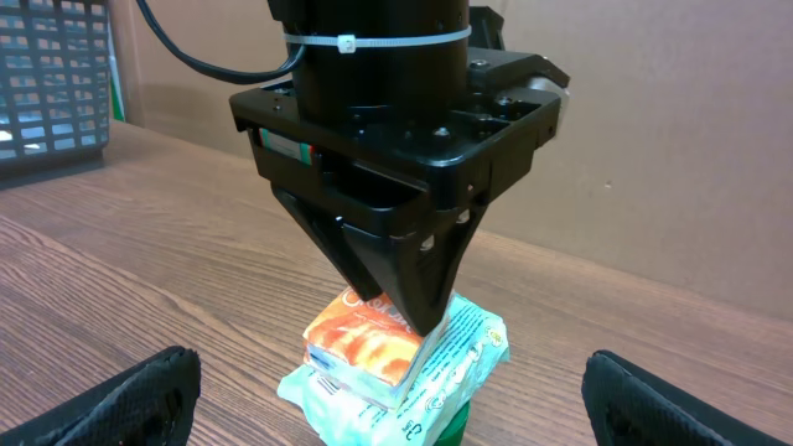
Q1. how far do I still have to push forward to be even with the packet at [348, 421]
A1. Ignoring sideways offset, the packet at [348, 421] is ahead of the fingertips along the gripper's pointing direction by 0.058 meters.

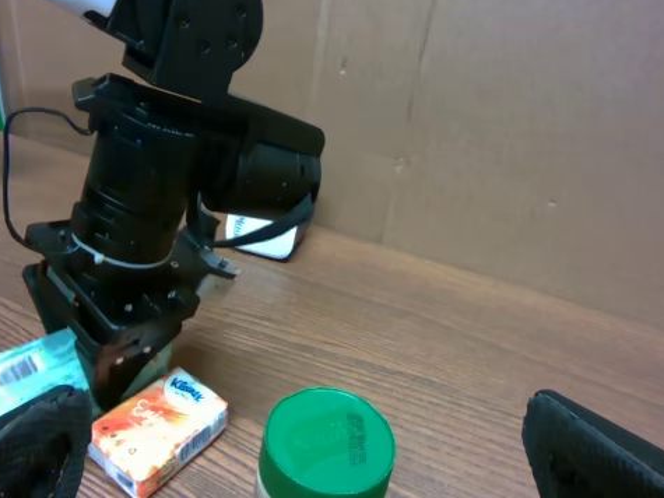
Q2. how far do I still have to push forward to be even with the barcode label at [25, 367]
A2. Ignoring sideways offset, the barcode label at [25, 367] is ahead of the fingertips along the gripper's pointing direction by 0.133 meters.

